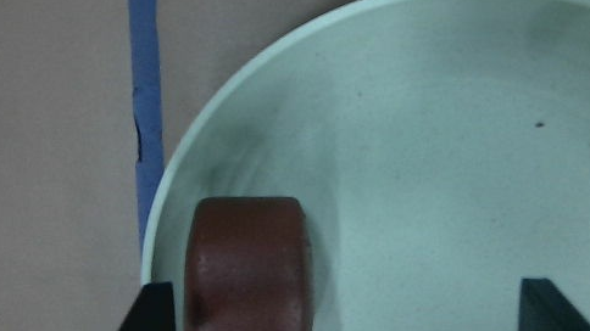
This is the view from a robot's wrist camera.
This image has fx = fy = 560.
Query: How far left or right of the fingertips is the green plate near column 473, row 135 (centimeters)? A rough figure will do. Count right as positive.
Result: 4
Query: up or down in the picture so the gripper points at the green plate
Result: up
